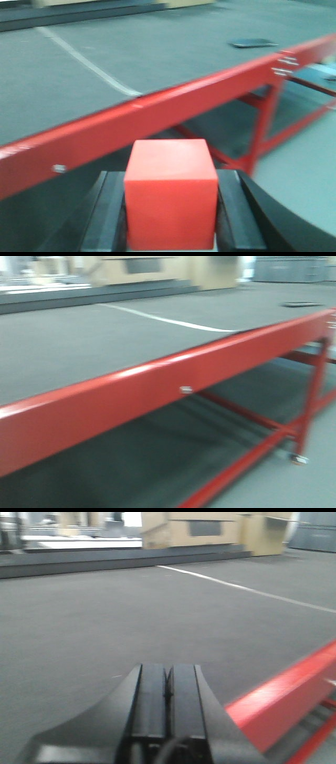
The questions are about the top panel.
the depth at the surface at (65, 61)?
0.865 m
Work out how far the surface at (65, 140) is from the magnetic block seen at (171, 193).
0.473 m
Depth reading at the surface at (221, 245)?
0.097 m
